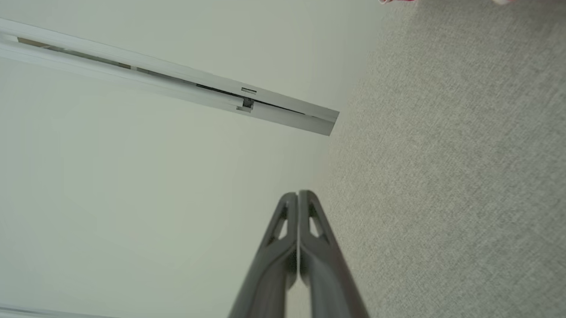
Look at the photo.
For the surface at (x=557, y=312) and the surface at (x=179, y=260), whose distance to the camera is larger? the surface at (x=179, y=260)
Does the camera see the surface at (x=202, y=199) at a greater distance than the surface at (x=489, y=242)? yes
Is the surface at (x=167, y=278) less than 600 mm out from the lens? no
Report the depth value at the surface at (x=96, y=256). 980 mm
